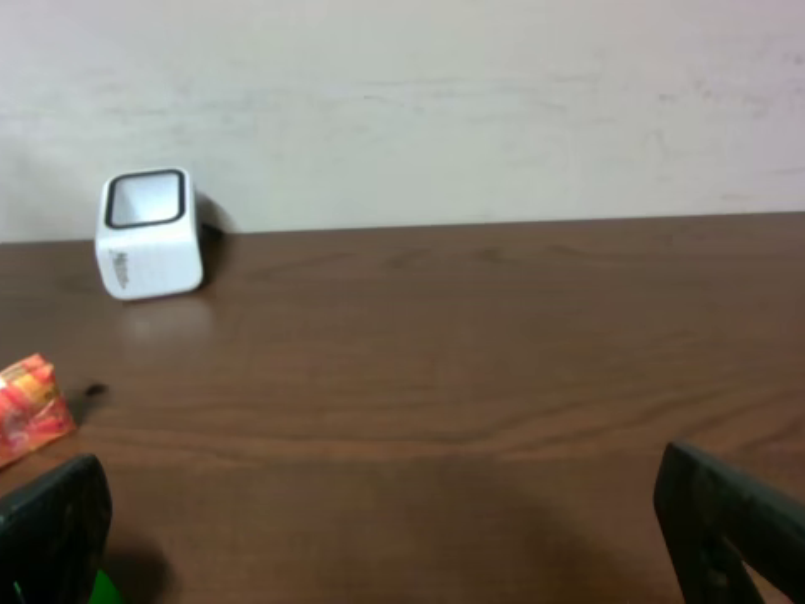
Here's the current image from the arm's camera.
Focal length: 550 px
Give the lateral move that would center the gripper on the white barcode scanner seen at [148, 232]. Tell me briefly.
19.8 cm left, roughly.
How much further along its pointing direction must the tool tip go to reach the level of the white barcode scanner seen at [148, 232]? Tell me briefly.
38.1 cm or so.
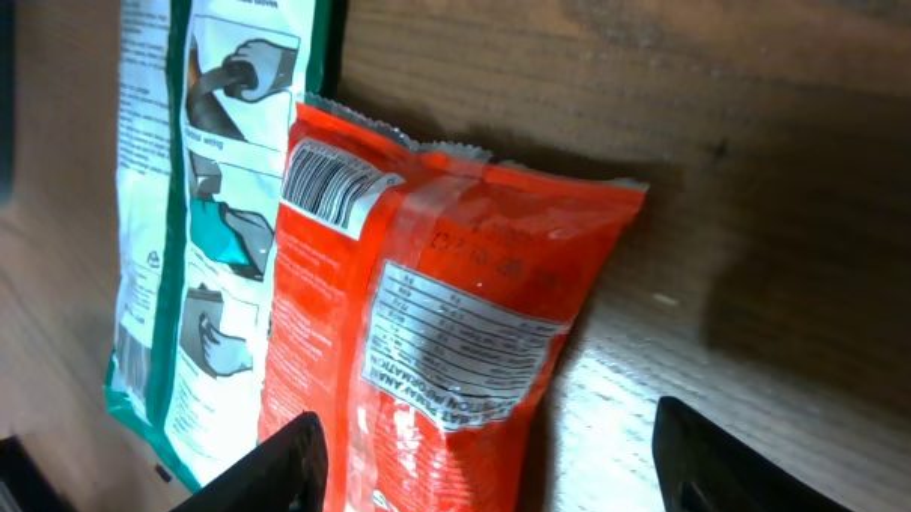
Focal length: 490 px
Give the lateral move that would center the gripper on the barcode seen at [324, 184]. Tell me briefly.
4.2 cm left, roughly.
How much further along its pointing direction must the tool tip go to reach the level of the barcode seen at [324, 184]? Tell me briefly.
5.8 cm or so.
